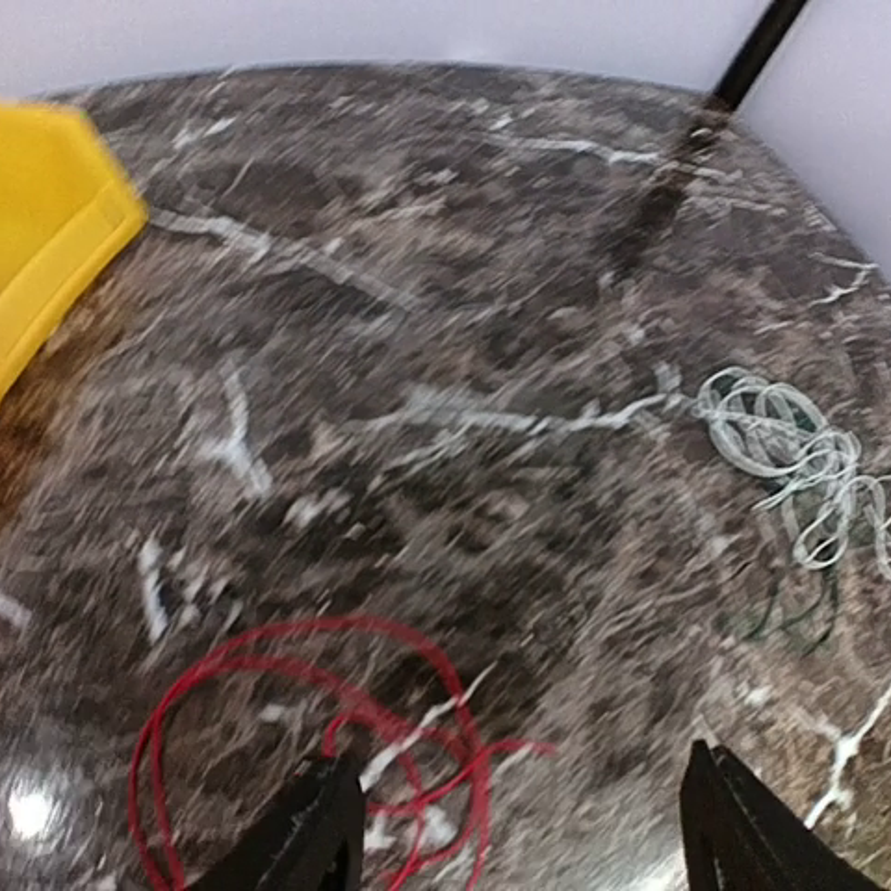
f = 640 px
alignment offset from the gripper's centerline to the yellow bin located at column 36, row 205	25 centimeters to the left and 10 centimeters up
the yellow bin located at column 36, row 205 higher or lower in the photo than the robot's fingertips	higher
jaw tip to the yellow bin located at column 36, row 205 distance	35 centimeters
